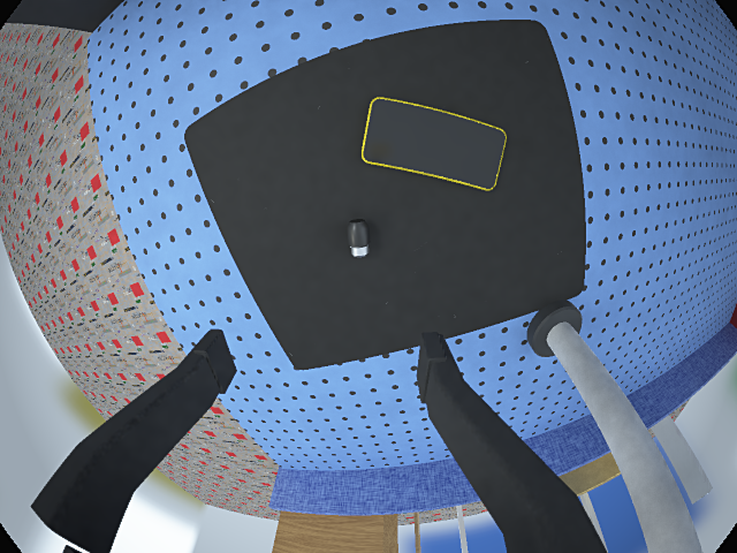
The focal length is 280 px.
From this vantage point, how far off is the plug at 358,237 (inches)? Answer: ~10.7 in.
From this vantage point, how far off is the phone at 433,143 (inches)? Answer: ~9.5 in.
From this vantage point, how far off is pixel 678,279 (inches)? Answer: ~11.6 in.
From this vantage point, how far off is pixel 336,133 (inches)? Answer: ~9.8 in.
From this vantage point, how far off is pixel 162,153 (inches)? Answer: ~10.0 in.
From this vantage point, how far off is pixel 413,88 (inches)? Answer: ~8.8 in.
